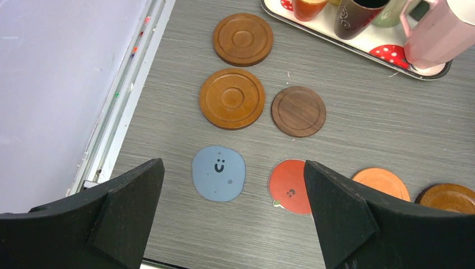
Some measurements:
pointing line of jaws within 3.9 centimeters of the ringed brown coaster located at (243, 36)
no
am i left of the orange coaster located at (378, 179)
yes
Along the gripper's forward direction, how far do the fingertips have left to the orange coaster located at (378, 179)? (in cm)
10.0
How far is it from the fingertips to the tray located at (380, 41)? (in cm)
43.3
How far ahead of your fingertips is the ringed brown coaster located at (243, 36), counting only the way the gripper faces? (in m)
0.338
